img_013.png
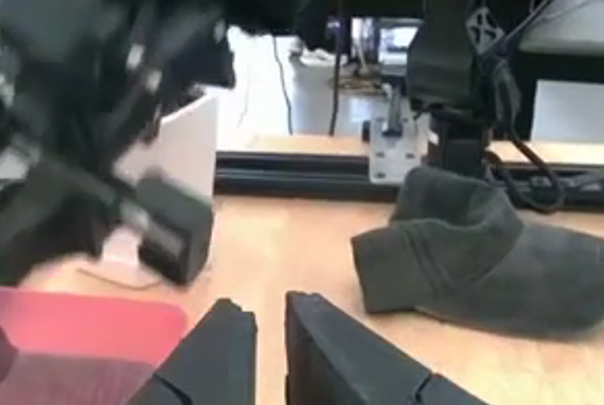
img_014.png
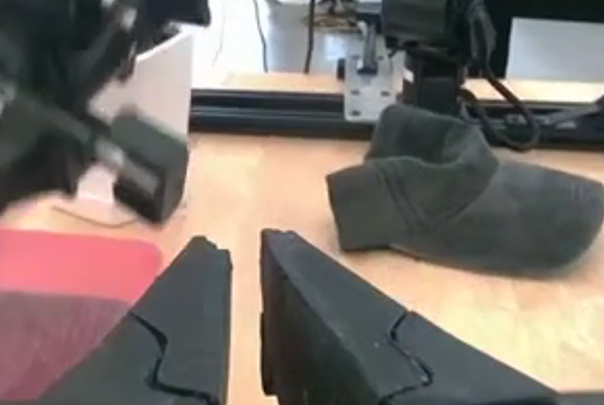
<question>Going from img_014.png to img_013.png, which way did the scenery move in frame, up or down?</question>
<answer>down</answer>
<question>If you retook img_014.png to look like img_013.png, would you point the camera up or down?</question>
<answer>up</answer>
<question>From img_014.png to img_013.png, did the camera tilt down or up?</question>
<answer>up</answer>
